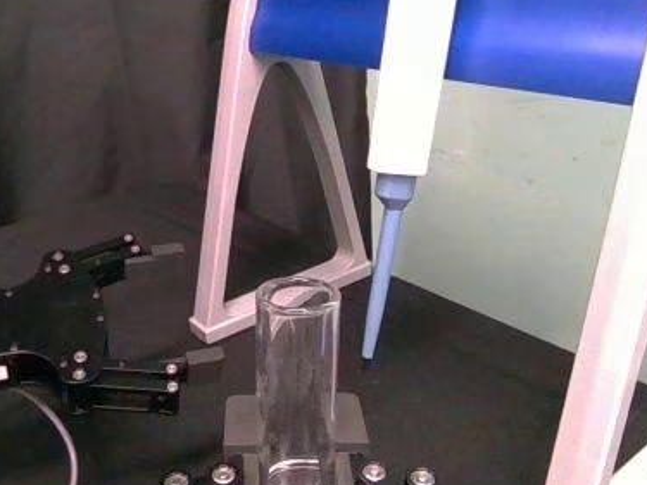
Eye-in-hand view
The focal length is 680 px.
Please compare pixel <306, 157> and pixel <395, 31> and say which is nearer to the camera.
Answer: pixel <395, 31>
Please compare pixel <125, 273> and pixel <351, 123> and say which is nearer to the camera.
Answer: pixel <125, 273>
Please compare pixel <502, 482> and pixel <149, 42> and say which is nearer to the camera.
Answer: pixel <502, 482>
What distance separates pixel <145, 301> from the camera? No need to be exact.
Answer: 56 cm
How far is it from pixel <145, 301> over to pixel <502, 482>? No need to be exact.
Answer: 31 cm
